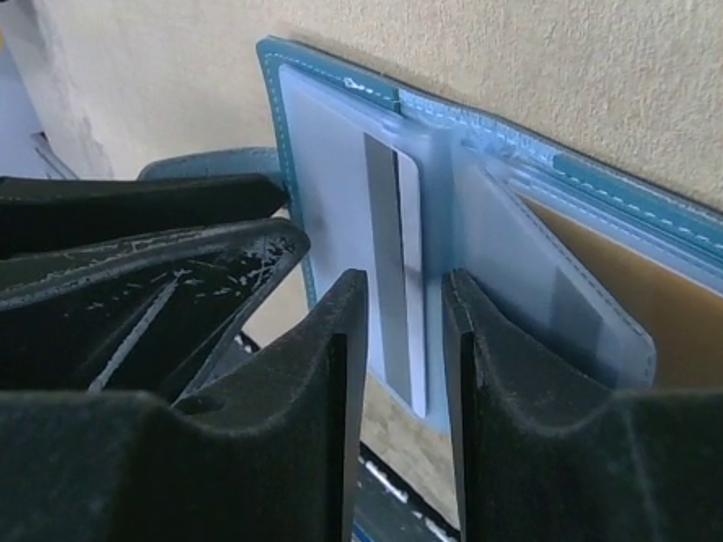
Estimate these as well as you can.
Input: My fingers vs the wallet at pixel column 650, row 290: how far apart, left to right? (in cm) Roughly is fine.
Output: Right: 4cm.
